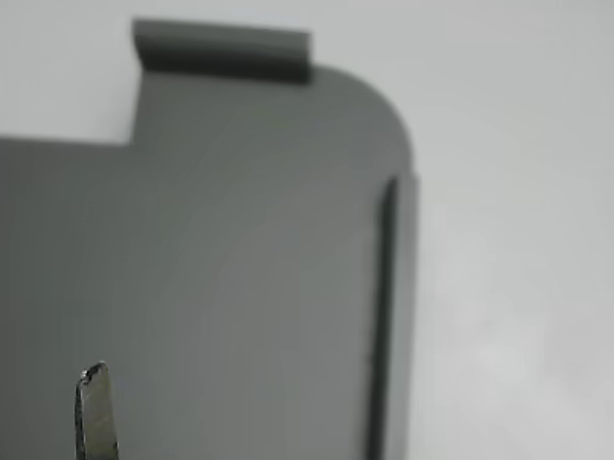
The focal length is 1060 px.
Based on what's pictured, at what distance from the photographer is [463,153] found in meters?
0.38

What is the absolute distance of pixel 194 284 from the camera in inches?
12.02

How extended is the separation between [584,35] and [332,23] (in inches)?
3.93

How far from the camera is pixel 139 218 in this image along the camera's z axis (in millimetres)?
312

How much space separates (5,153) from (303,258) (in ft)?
0.33

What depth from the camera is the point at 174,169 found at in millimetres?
317

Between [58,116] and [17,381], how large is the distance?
11.9cm

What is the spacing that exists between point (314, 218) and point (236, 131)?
3.8 centimetres

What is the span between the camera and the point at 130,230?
0.31 metres

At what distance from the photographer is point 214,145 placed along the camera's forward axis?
0.32 m

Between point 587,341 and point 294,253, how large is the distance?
0.384ft

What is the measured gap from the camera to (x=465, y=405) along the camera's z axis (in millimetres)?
345

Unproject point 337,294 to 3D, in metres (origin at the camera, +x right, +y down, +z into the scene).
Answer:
(0.009, 0.018, 0.298)

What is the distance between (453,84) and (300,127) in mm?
91

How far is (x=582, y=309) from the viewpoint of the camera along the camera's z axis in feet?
1.17

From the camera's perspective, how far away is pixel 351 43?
15.41 inches

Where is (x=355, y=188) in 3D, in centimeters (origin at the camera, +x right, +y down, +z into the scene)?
(1.4, -1.2, 31.1)

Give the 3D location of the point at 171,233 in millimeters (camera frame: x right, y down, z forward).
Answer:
(-40, 1, 310)
